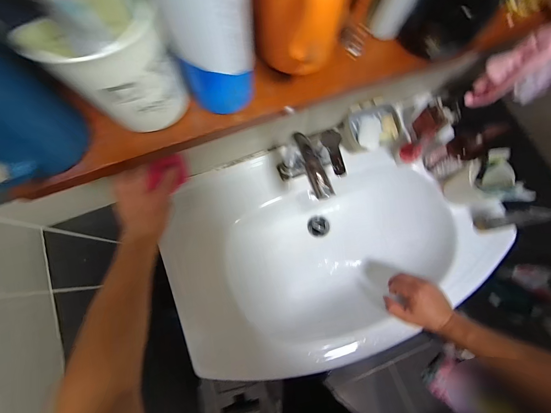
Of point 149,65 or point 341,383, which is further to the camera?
point 341,383

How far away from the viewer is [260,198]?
627mm

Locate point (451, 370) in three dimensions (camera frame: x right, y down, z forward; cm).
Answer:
(87.6, 81.8, 121.6)

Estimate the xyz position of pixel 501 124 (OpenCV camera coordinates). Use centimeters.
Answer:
(64.3, -23.5, 69.3)

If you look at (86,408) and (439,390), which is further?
(439,390)

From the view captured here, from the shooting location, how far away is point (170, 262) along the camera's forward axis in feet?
1.681

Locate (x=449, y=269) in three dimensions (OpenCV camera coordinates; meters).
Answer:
(0.398, 0.145, 0.557)

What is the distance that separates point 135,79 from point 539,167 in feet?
2.905

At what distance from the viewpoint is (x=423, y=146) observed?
56.5 centimetres

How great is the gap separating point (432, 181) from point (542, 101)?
0.906 ft

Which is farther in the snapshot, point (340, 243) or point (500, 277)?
point (500, 277)

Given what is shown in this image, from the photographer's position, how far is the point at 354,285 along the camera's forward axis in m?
0.635

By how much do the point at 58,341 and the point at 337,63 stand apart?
0.679 meters

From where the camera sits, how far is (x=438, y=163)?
55.3 centimetres

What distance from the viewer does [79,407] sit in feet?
0.842

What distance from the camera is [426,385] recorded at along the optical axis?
4.202 ft

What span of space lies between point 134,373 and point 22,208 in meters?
0.439

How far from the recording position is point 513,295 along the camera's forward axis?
2.567 ft

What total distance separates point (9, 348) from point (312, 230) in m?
0.648

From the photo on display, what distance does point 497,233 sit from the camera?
1.820ft

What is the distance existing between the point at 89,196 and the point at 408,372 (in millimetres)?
1675

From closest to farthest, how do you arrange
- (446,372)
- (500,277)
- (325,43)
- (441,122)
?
(325,43) < (441,122) < (500,277) < (446,372)

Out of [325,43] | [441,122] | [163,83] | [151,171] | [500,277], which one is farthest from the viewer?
[500,277]
